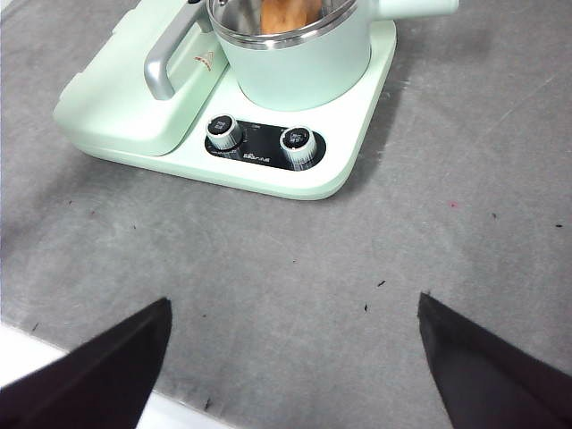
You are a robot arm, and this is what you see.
Trimming the image from the bottom edge upward, which of the knob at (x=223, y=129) or the orange-brown potato stays visible longer?
the orange-brown potato
Would pushing the knob toward the gripper mean moving it rightward in the camera's view?
yes
Which direction, left or right, do you sweep the knob to get it closer to the gripper, as the camera sees it?
right
